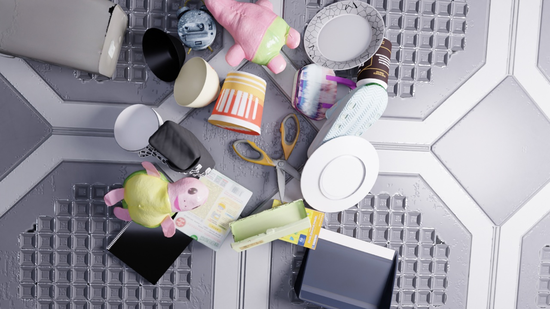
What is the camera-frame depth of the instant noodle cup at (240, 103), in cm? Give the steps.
Opposite edges: (247, 72), (233, 131)
Actual span parallel to the image plane ≈ 14.0 cm
Apparent span = √((247 − 233)² + (131 − 72)²) = 61 px
Focal length ≈ 390 px
Depth = focal length × actual span ÷ apparent span = 390 × 14.0 ÷ 61 = 89.5 cm
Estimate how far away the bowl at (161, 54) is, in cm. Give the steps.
Opposite edges: (163, 30), (163, 81)
Actual span parallel to the image plane ≈ 11.7 cm
Apparent span = 81 − 30 = 51 px
Depth = focal length × actual span ÷ apparent span = 390 × 11.7 ÷ 51 = 89.5 cm
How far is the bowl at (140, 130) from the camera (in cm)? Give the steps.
Opposite edges: (149, 106), (121, 148)
Actual span parallel to the image plane ≈ 11.6 cm
Apparent span = √((149 − 121)² + (148 − 106)²) = 50 px
Depth = focal length × actual span ÷ apparent span = 390 × 11.6 ÷ 50 = 90.5 cm
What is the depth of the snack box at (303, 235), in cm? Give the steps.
Opposite edges: (271, 206), (323, 221)
Actual span parallel to the image plane ≈ 13.1 cm
Apparent span = √((323 − 271)² + (221 − 206)²) = 54 px
Depth = focal length × actual span ÷ apparent span = 390 × 13.1 ÷ 54 = 94.6 cm
